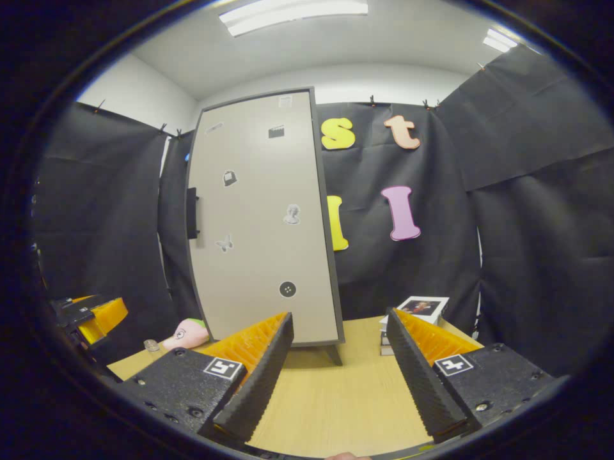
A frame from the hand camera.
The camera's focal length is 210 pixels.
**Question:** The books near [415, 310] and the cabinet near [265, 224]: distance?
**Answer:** 21.7 in

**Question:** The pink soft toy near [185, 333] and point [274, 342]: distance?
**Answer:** 29.5 in

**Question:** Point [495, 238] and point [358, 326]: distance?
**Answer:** 32.1 in

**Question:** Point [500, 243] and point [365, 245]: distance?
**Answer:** 27.3 in

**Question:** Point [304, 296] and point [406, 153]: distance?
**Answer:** 37.4 in

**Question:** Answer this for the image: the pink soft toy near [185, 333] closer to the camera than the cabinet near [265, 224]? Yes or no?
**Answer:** no

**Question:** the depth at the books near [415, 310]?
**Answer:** 21.7 in

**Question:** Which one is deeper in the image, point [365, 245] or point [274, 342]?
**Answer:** point [365, 245]

